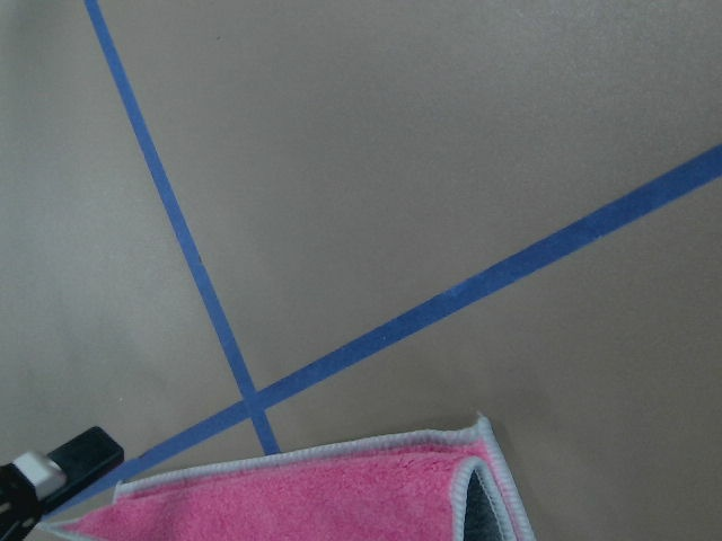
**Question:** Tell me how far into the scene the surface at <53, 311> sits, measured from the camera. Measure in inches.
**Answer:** 13.9 inches

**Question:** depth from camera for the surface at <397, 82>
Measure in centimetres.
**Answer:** 23.9 centimetres

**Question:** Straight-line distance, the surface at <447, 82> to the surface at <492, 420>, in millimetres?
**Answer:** 147 millimetres

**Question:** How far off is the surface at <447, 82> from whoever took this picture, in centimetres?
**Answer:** 22.8 centimetres

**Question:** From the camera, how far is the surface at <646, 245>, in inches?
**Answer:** 7.6 inches

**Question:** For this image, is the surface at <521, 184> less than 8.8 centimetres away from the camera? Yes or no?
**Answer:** No

